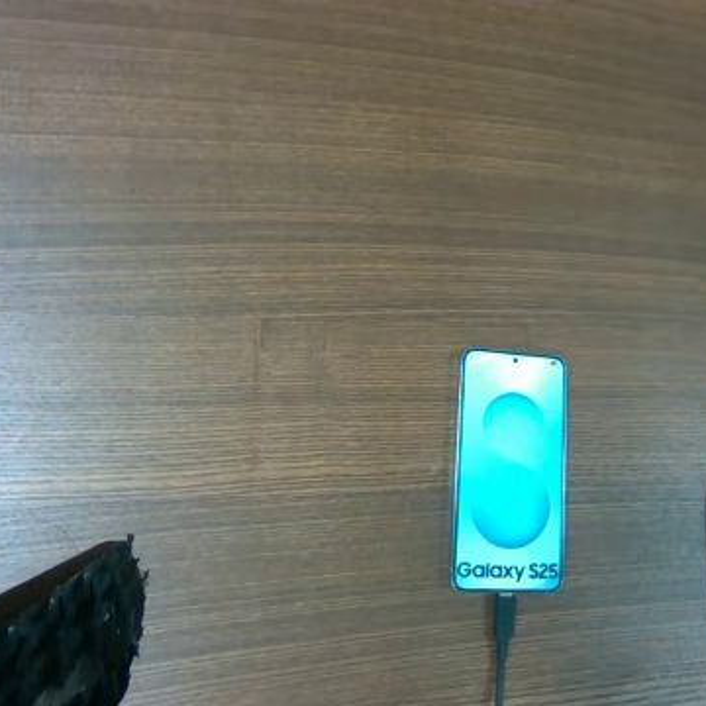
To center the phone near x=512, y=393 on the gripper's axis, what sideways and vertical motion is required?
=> It's 0.039 metres to the right and 0.127 metres down.
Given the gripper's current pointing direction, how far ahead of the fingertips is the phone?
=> Roughly 0.281 metres ahead of the tips.
